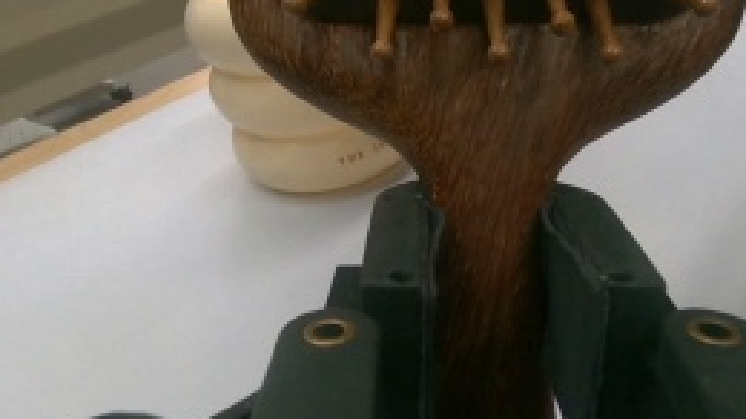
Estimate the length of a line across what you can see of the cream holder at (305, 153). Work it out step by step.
Real span ≈ 10.3 cm
Edge pixels: (184, 21), (341, 184)
Span in pixels = √((341 - 184)² + (184 - 21)²) = 226 px
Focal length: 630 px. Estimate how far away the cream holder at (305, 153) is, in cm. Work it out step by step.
Depth = focal length × real span / span in pixels = 630 × 10.3 / 226 = 28.7 cm
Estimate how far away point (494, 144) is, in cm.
8.0
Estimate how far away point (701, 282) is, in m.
0.22
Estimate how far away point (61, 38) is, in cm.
129.9
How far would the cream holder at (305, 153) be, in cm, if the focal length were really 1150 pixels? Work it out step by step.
Depth = focal length × real span / span in pixels = 1150 × 10.3 / 226 = 52.4 cm
